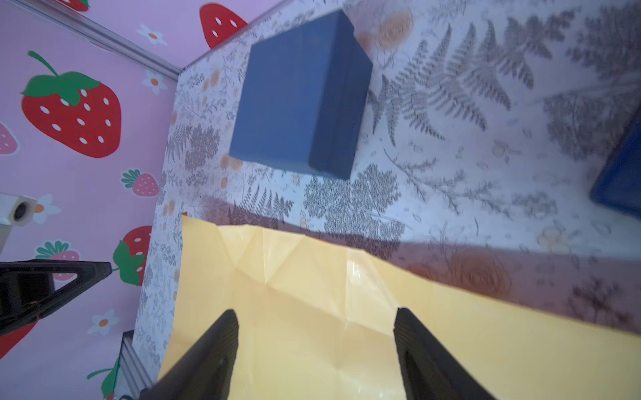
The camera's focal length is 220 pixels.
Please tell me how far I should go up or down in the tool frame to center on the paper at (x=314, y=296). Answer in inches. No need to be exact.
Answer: Down by 5in
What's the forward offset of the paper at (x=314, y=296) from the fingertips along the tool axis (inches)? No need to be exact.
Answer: Roughly 5in
